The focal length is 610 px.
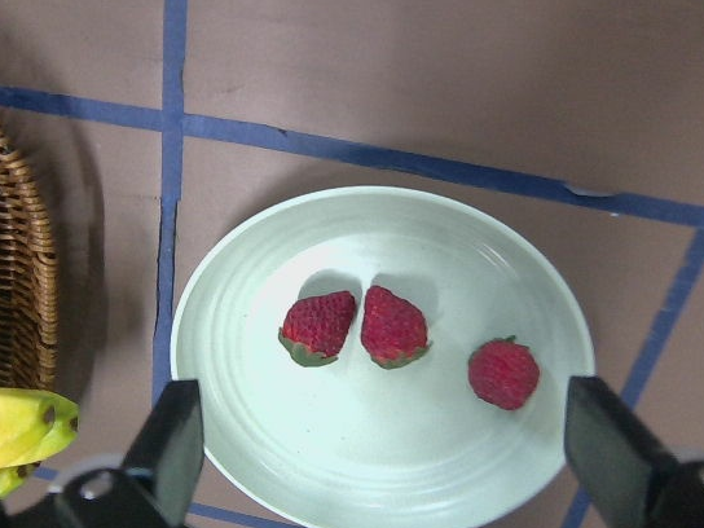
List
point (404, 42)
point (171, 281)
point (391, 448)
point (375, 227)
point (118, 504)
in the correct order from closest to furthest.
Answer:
point (118, 504), point (404, 42), point (375, 227), point (171, 281), point (391, 448)

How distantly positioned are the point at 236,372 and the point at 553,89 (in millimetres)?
200

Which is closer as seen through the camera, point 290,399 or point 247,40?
point 247,40

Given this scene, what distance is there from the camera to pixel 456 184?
0.868 ft

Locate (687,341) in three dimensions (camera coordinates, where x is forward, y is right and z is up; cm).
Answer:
(28.5, 15.6, -3.6)

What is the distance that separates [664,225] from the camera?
262mm

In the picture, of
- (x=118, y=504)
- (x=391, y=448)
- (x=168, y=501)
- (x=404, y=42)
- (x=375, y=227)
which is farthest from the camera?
(x=391, y=448)

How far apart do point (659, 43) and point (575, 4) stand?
0.04m

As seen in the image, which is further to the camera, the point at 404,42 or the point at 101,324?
the point at 101,324

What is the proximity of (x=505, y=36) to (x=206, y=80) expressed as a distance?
0.411ft

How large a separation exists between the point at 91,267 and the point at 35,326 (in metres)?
0.04

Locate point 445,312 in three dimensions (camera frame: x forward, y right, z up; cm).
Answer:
(28.9, 4.4, -2.3)

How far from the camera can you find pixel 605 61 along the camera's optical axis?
0.24m

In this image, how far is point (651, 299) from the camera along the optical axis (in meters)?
0.28

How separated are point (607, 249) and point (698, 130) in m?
0.06

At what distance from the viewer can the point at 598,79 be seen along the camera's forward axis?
0.24 meters

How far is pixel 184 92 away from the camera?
26.1cm

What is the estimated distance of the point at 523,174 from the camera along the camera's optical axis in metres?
0.26

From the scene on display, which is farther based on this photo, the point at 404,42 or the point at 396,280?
the point at 396,280

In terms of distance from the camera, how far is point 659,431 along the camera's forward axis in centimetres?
30.9

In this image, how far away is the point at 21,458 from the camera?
0.26 metres

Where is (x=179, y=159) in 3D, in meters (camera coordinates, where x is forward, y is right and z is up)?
(0.275, -0.079, 0.048)

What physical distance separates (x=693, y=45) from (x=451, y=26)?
0.09 meters
